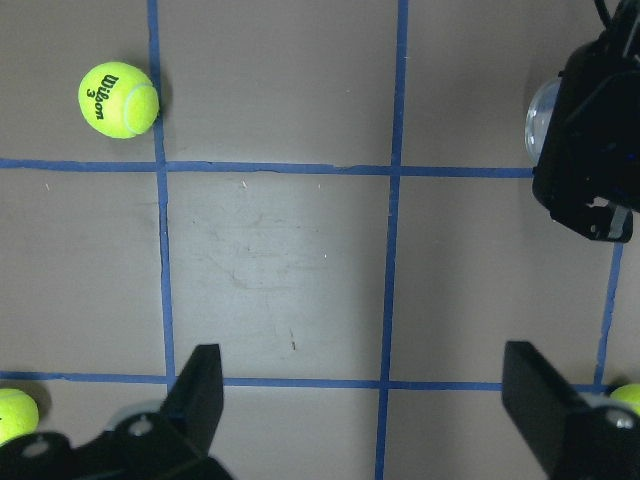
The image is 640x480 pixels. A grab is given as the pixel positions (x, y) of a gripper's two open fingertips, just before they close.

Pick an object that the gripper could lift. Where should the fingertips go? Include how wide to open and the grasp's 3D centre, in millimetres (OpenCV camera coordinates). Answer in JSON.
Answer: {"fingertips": [[117, 148], [126, 52]], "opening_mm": 88, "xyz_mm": [-191, -127, 433]}

